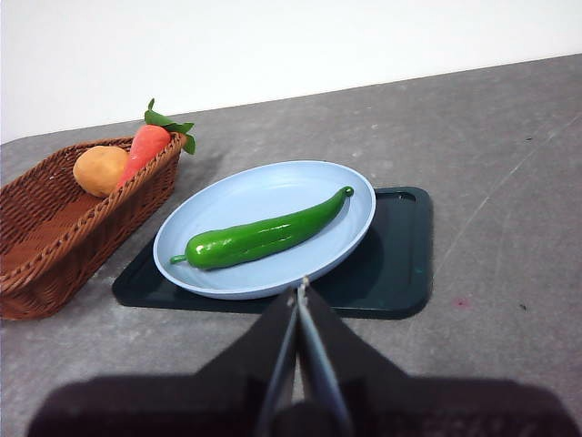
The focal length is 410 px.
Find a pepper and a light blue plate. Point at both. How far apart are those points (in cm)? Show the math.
Pepper: pixel (264, 237), depth ≈ 33.8 cm
Light blue plate: pixel (273, 192), depth ≈ 43.6 cm
Gap in the image plane ≈ 4.3 cm
Depth gap = 43.6 - 33.8 = 9.8 cm
Distance = sqrt(gap in the image plane^2 + depth gap^2) = sqrt(4.3^2 + 9.8^2) = 10.7 cm
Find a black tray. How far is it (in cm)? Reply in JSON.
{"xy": [399, 264], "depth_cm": 31.5}
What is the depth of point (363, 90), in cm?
70.1
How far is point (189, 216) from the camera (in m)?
0.408
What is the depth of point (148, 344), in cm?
30.3
